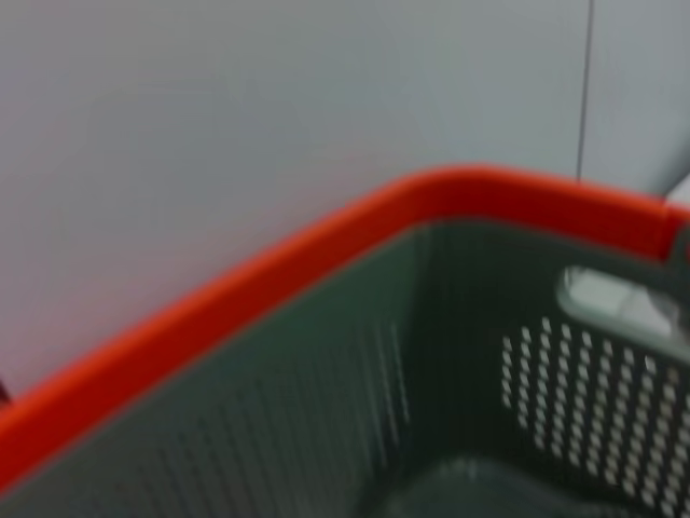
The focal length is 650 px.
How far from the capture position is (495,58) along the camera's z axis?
0.37m

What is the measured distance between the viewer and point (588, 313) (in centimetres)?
31.6

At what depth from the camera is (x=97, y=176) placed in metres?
0.23

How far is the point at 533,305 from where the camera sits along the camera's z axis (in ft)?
1.08

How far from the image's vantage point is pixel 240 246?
29.0cm

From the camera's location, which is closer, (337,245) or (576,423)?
(337,245)

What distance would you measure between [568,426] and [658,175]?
375mm

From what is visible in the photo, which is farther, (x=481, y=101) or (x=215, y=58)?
(x=481, y=101)

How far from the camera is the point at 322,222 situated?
0.29 m

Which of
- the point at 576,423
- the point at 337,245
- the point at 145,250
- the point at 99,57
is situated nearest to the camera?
the point at 99,57

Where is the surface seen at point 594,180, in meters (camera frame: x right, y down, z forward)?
(0.202, -0.065, 0.522)

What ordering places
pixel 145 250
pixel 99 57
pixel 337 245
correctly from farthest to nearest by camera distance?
pixel 337 245 > pixel 145 250 > pixel 99 57

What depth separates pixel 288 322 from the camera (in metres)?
0.29

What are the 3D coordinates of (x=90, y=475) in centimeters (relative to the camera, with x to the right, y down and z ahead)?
(-9.4, 8.0, 25.0)

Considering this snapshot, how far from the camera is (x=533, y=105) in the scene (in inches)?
16.38

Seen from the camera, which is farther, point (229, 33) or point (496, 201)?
point (496, 201)

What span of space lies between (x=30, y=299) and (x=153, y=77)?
0.296 feet

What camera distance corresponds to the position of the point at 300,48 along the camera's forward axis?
0.891 ft

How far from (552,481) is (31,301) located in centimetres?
29.4

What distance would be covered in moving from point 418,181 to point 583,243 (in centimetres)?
8.0

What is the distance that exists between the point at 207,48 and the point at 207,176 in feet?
0.16

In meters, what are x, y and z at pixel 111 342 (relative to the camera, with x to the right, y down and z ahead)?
(-0.088, 0.031, 0.257)

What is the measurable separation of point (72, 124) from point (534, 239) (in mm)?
204
